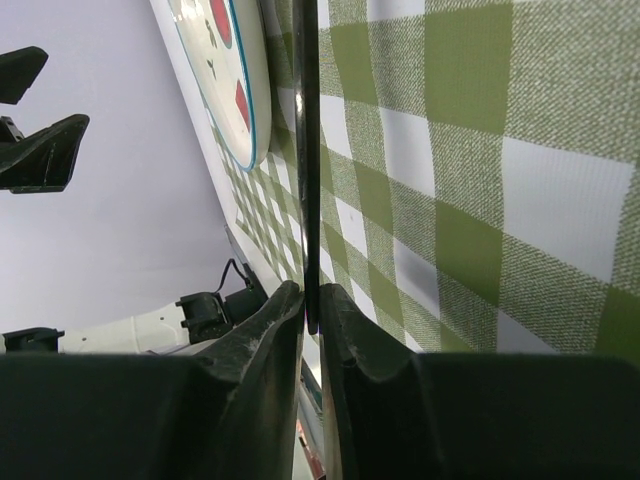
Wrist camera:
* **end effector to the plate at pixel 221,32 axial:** 17.6 centimetres
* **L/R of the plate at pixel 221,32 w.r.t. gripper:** left
